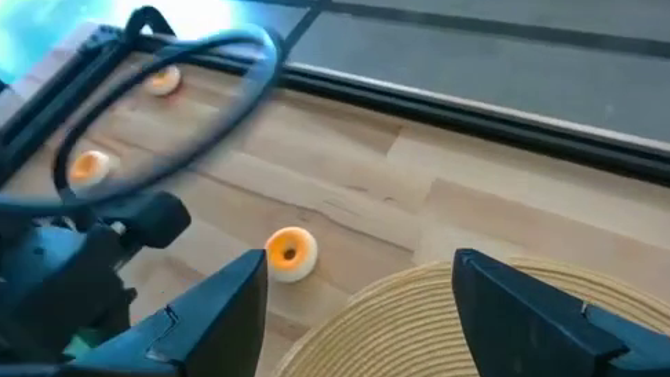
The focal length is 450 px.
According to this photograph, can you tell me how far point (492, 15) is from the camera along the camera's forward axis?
5.932 ft

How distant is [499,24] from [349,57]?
0.60 meters

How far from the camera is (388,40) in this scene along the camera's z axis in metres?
1.88

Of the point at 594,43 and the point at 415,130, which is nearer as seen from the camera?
the point at 415,130

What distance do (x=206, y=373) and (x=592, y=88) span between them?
1.70m

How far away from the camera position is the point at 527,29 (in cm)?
171.0

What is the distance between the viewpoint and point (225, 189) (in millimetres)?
465

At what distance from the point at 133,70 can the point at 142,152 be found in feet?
0.55

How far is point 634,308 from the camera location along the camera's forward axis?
304 mm

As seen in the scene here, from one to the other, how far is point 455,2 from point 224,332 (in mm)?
2080

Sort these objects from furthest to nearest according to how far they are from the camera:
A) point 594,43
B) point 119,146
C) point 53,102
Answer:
point 594,43 → point 53,102 → point 119,146

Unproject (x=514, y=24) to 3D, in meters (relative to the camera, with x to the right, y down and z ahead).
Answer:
(0.691, -0.633, 1.743)

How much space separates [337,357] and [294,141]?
23.0cm

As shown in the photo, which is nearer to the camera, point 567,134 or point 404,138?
point 567,134

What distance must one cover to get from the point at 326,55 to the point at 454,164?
5.318 feet

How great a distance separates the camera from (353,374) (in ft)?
1.07

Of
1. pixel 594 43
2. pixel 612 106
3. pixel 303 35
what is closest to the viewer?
pixel 612 106

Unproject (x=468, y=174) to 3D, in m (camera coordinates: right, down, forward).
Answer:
(0.117, -0.013, 0.399)

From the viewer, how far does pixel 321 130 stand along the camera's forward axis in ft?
1.56

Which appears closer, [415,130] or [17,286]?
[17,286]

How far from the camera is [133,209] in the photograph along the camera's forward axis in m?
0.26

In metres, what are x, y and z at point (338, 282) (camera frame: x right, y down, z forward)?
(0.003, 0.079, 0.374)

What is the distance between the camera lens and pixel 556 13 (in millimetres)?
1725
